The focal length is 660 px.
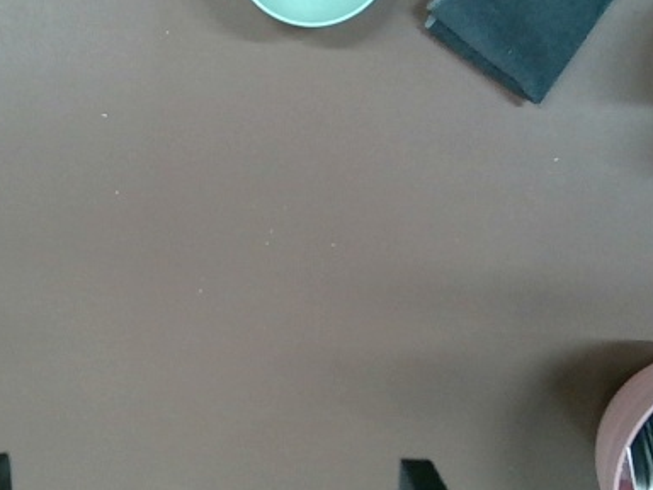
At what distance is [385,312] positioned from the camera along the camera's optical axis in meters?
0.568

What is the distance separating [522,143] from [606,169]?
7.3 cm

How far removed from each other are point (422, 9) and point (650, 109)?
204 mm

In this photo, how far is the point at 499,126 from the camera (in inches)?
21.57

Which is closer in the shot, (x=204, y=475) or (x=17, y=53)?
(x=17, y=53)

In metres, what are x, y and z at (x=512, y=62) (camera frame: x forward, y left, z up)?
(0.521, -0.142, 0.141)

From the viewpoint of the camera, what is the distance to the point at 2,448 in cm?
55.4

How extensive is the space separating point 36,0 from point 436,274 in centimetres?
39.1

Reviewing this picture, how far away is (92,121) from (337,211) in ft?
0.694

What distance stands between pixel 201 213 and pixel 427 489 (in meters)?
0.425

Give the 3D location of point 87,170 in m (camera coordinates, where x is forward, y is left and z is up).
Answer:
(0.517, 0.194, 0.060)

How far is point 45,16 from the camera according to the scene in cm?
49.1

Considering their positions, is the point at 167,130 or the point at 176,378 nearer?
the point at 167,130

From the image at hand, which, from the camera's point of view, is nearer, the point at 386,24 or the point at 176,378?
the point at 386,24

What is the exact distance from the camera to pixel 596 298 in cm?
58.6

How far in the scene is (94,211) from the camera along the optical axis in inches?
20.64

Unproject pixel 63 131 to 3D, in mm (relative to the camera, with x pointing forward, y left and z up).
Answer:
(509, 212, 91)

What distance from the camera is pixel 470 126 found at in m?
0.545

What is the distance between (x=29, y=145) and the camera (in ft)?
1.667

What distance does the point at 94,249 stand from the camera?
1.739ft

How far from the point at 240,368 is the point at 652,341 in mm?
355
